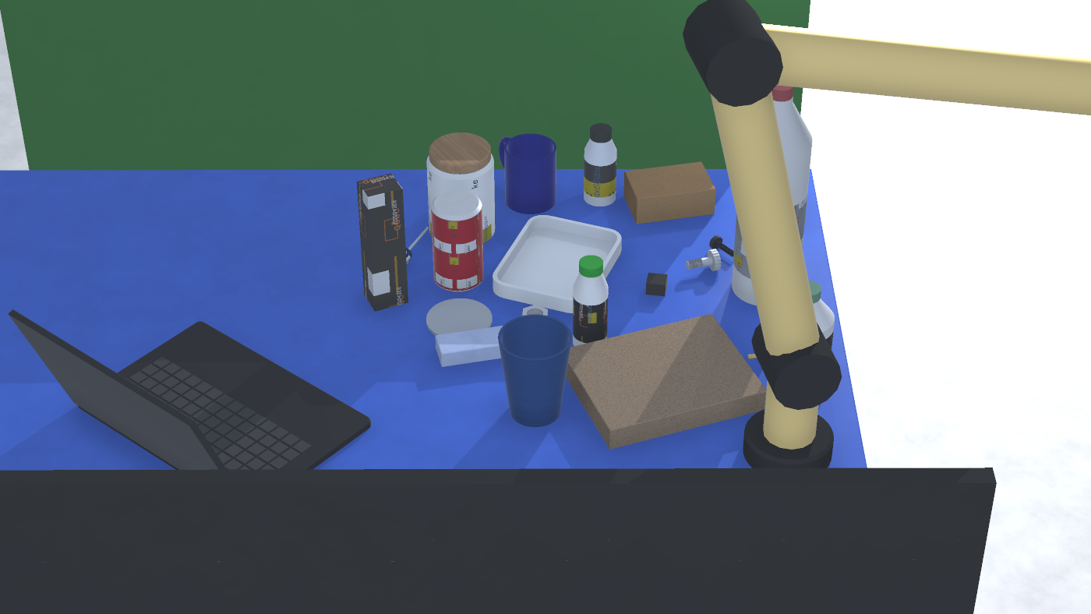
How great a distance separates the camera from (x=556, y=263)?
9.164ft

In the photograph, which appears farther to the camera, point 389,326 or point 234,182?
point 234,182

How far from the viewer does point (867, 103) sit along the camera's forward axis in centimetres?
462.6

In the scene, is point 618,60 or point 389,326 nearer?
point 389,326

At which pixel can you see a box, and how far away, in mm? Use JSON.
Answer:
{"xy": [669, 192], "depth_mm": 2856}

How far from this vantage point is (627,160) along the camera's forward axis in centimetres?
323.2

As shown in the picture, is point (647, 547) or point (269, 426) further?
point (269, 426)

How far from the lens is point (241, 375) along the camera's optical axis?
8.510ft

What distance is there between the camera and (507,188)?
288.5 centimetres

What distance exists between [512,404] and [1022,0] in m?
2.86

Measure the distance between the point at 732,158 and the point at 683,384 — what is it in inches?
17.15

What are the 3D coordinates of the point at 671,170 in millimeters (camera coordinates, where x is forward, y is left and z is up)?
(2899, -174, 189)

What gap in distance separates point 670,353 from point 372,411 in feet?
1.23

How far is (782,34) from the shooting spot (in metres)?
2.12

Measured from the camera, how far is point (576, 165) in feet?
10.62

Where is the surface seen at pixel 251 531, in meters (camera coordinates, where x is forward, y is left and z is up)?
(1.856, 0.261, -0.199)

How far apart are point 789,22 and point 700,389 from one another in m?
0.77

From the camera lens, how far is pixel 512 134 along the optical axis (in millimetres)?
3202
